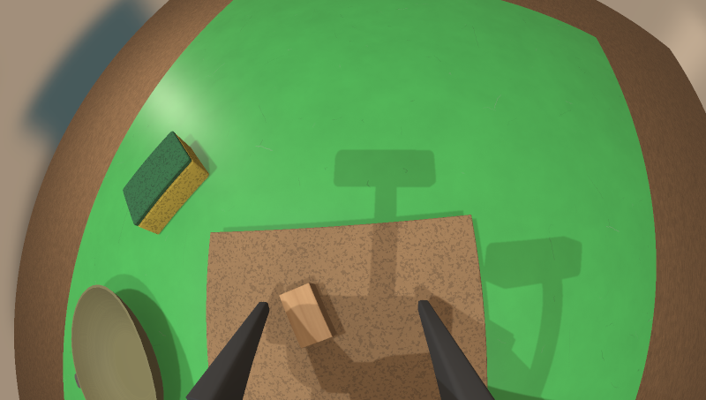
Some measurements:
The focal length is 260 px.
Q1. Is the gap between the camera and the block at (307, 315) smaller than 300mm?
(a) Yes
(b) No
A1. a

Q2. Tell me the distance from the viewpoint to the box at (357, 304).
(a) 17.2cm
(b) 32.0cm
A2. a

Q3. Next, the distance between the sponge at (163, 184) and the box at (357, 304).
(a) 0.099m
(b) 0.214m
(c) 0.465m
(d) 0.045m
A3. b

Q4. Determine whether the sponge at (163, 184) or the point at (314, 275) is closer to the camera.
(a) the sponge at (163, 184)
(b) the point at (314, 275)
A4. b

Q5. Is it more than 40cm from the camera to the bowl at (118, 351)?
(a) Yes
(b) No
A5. b

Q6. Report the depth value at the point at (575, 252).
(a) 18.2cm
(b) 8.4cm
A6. a

